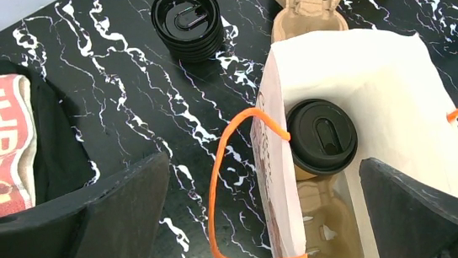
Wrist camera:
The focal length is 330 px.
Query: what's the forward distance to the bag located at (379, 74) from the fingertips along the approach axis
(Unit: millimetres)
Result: 142mm
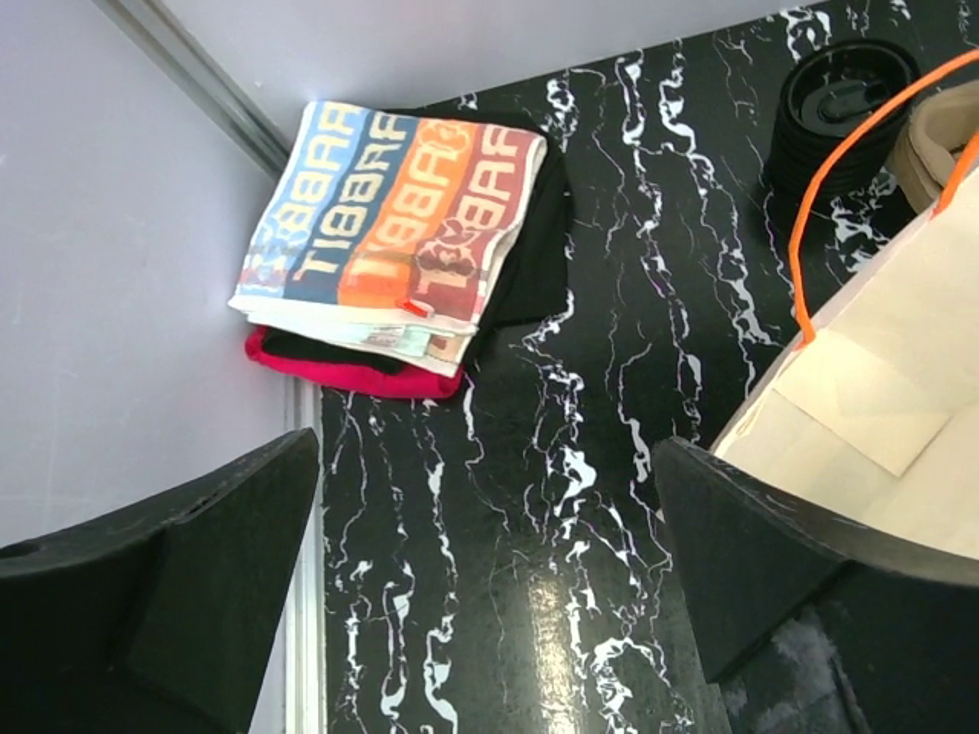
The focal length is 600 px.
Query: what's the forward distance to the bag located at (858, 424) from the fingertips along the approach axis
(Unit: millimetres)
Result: 182mm
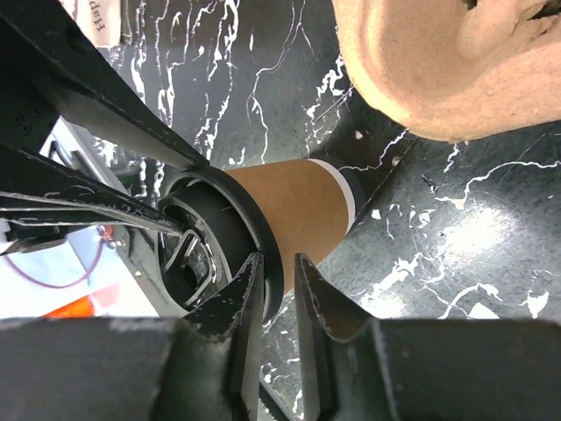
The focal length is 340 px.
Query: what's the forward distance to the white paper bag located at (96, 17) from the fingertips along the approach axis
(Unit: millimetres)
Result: 270mm
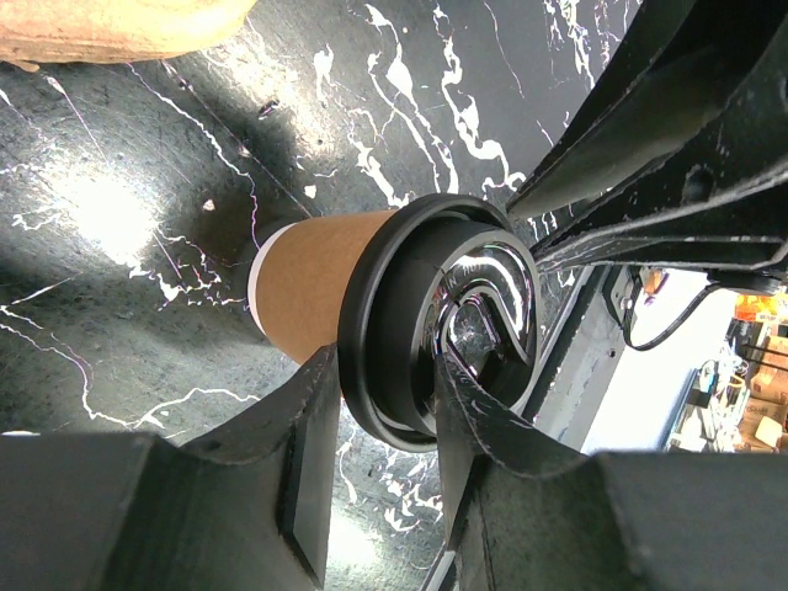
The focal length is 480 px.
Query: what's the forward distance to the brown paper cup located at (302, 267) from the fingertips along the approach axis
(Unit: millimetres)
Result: 37mm
